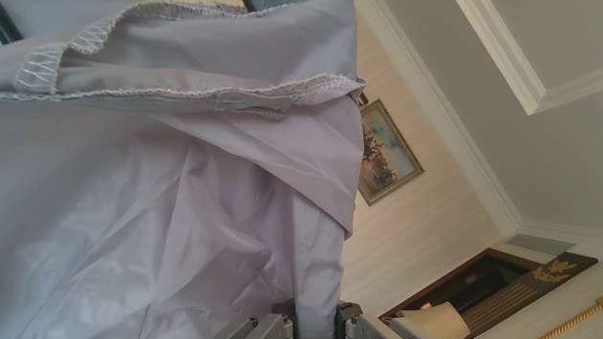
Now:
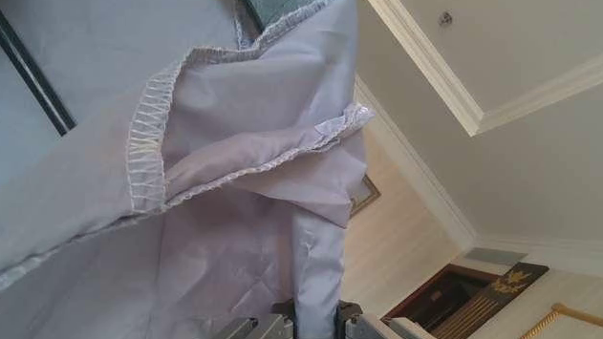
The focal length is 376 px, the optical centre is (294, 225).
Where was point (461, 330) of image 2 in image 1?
[493, 315]
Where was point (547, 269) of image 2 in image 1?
[595, 262]
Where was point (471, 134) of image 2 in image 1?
[529, 112]
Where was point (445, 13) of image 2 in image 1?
out of view
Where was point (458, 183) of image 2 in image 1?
[508, 165]
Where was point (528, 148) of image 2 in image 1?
[593, 130]
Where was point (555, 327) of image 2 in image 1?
[597, 320]
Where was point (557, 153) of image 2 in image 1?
out of view
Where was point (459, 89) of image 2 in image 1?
[521, 63]
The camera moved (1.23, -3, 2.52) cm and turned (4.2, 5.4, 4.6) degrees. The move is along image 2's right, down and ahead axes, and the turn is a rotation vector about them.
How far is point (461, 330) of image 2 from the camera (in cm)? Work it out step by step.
Match in image 1: (493, 315)
Lens distortion: small
Without the rotation = (493, 315) rotated by (-4.2, -5.4, -4.6) degrees = (460, 325)
Disparity in y = 325 - 330 = -5 px, too small to triangulate
Depth ≈ 257.6 cm
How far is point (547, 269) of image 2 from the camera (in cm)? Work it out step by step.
Match in image 1: (595, 262)
Lens distortion: small
Without the rotation = (595, 262) rotated by (-4.2, -5.4, -4.6) degrees = (546, 265)
Disparity in y = 265 - 269 = -4 px, too small to triangulate
Depth ≈ 252.3 cm
